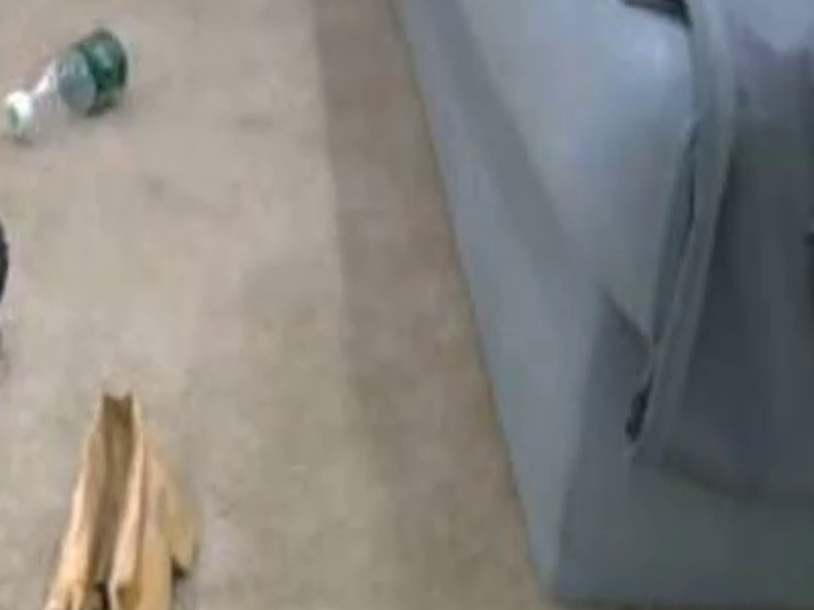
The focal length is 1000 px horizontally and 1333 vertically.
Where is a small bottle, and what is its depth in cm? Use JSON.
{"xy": [84, 78], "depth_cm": 109.0}
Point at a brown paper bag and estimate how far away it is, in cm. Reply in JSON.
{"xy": [131, 521], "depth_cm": 60.0}
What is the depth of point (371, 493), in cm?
71.1
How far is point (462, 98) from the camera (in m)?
0.89
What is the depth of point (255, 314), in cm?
86.0
